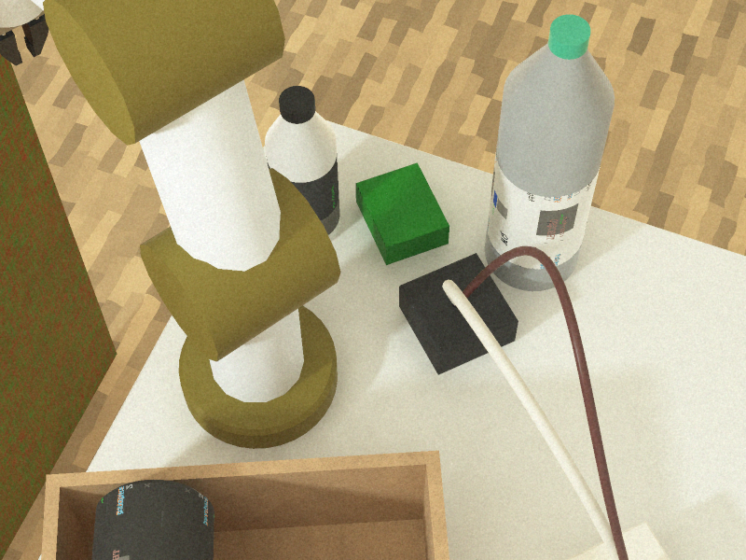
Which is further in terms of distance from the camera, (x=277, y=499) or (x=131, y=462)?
(x=131, y=462)

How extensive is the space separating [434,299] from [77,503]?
1.161 feet

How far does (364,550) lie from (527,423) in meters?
0.183

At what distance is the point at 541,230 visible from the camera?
3.835 ft

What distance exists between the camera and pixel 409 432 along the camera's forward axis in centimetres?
118.8

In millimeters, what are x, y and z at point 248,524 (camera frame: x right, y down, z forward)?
(-103, 201, 1130)

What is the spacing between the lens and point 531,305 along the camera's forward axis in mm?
1252

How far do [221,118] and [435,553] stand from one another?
35.9cm

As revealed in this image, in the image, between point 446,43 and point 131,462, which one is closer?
point 131,462

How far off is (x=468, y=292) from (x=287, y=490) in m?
0.238

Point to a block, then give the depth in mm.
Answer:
[402, 214], 1264 mm

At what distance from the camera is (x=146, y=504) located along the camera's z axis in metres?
0.991

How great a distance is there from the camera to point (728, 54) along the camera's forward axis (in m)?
2.432

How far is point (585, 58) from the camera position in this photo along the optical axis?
1028 millimetres

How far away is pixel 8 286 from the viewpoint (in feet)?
5.593

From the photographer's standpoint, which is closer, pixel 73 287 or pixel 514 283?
pixel 514 283

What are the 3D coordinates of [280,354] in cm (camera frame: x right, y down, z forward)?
(-7.5, 6.0, 110.7)

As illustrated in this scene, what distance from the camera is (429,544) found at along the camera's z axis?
1.066 m
